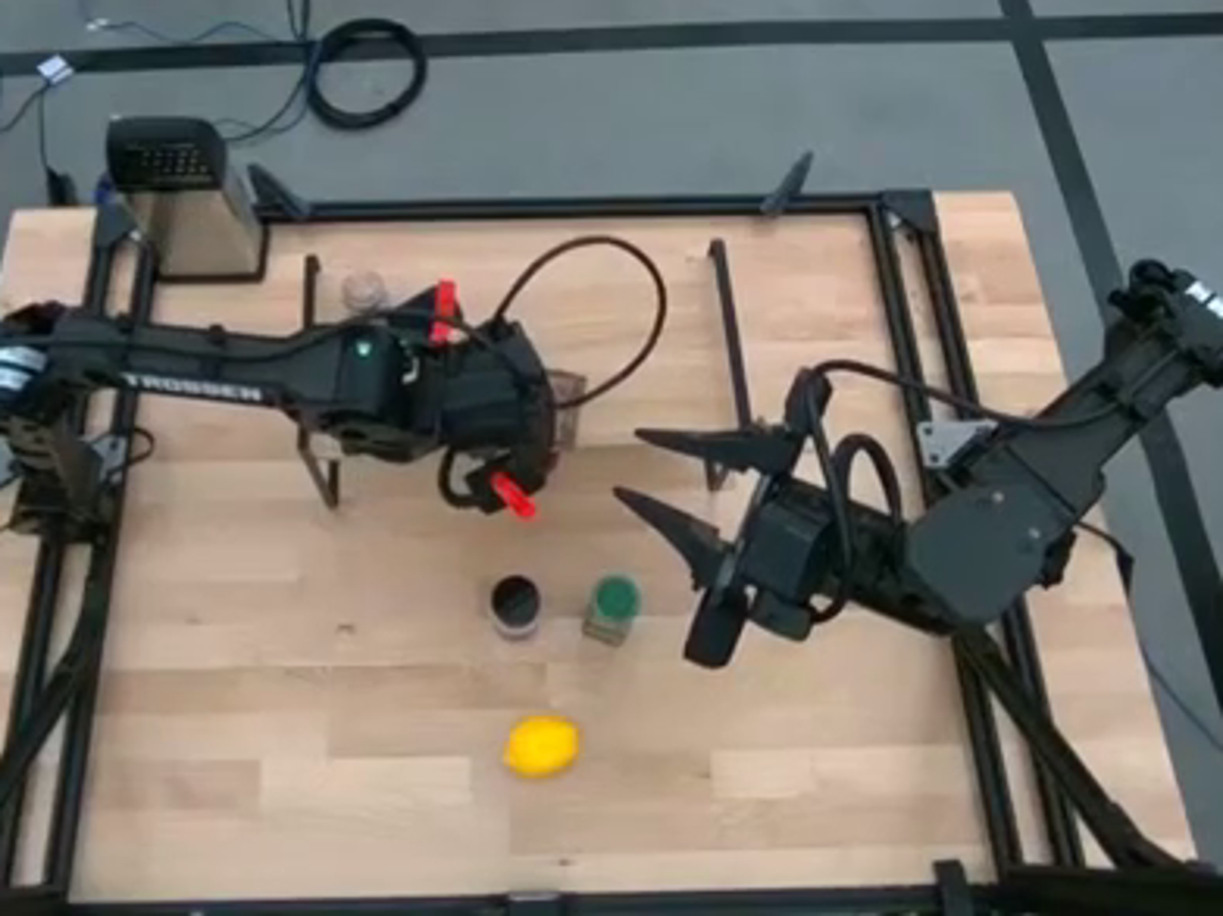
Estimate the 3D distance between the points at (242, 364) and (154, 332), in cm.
6.1
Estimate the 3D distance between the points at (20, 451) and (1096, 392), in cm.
77.7
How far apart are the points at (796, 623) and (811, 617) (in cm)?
0.9
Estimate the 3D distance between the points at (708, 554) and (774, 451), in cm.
7.1
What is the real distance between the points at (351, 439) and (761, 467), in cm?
26.8
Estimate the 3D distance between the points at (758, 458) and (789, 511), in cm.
5.7
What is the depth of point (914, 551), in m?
0.503
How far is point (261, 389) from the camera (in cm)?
65.4
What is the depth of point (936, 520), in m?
0.489
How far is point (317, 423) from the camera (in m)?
0.671
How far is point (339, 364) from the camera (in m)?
0.656
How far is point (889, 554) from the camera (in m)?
0.556
